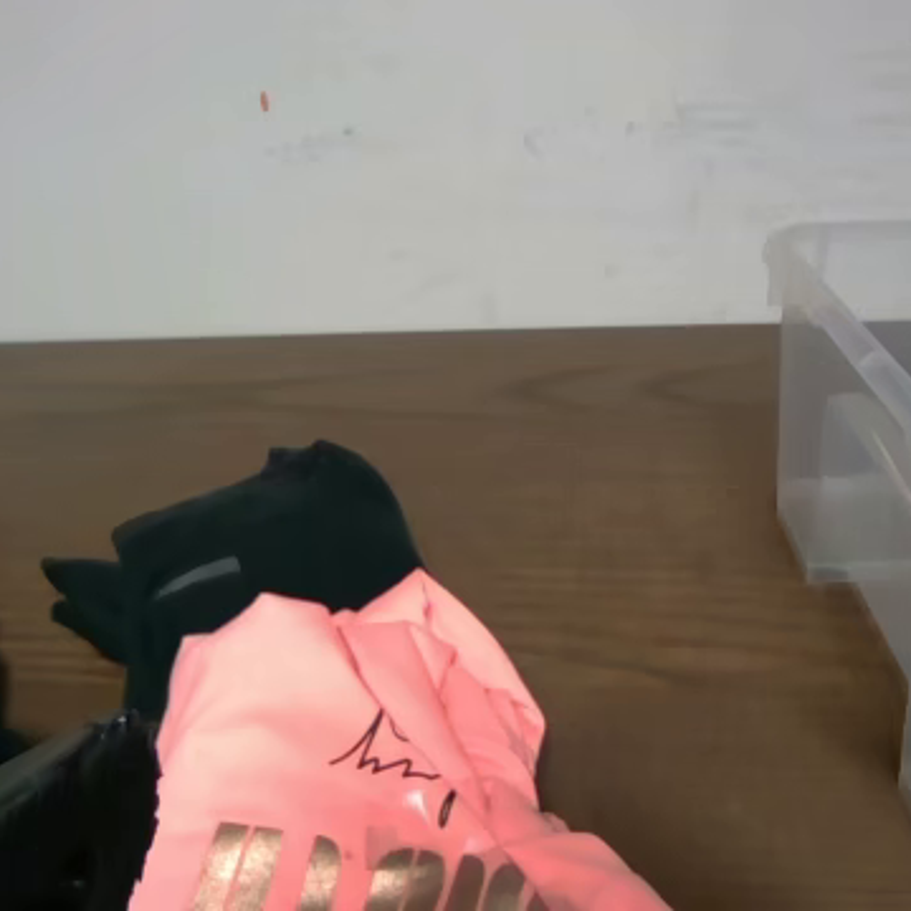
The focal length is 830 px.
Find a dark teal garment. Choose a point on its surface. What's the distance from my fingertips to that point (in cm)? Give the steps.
Where the fingertips would meet: pixel (522, 748), depth ≈ 9.5 cm
Dark teal garment: pixel (297, 532), depth ≈ 36.8 cm
Forward = object depth − fingertip depth = 36.8 − 9.5 = 27.3 cm
Right of the fingertips ≈ -10.3 cm
Down from the fingertips ≈ 0.0 cm
Straight-line distance = √(forward² + right² + down²) = √(27.3² + (-10.3)² + 0.0²) = 29.2 cm
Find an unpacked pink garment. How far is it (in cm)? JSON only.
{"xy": [353, 732], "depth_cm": 23.2}
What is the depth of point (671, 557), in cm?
38.5
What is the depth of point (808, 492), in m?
0.373
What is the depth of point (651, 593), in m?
0.365
